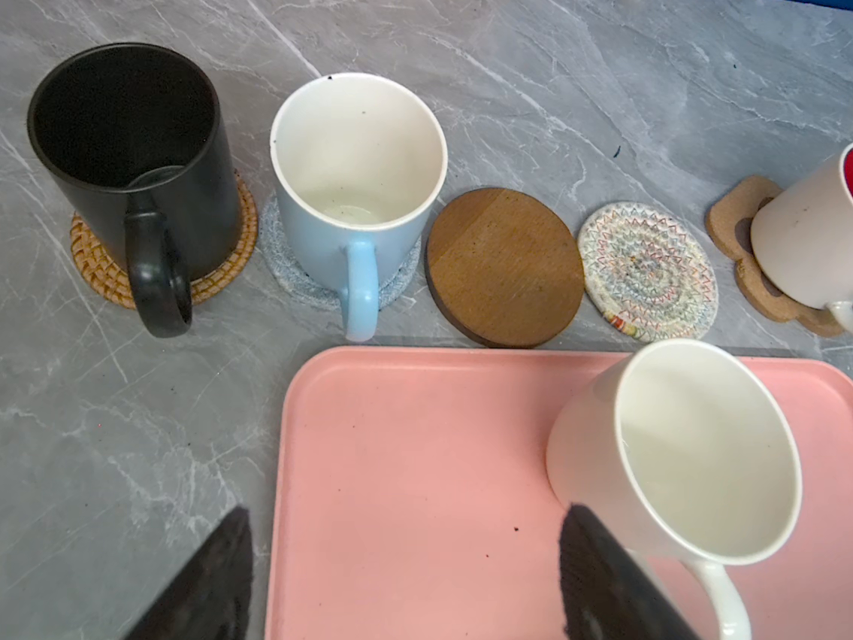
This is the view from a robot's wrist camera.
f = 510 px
1. Would you say the black mug located at column 124, row 114 is left or right of the gripper?
left
2. Does the extended centerline of the gripper come within 1 cm of the light blue mug located at column 360, row 146?
no
3. What's the along-axis gap between the gripper tips and the orange rattan coaster located at column 104, row 274? Roughly is fine.
approx. 20 cm
4. Which way, and how far, should the hand shift sideways to be centered on the orange rattan coaster located at column 104, row 274? Roughly is fine.
17 cm to the left
5. In which direction and by how much should the end effector translate sideways to align with the grey woven coaster located at column 310, row 296? Roughly is fine.
6 cm to the left
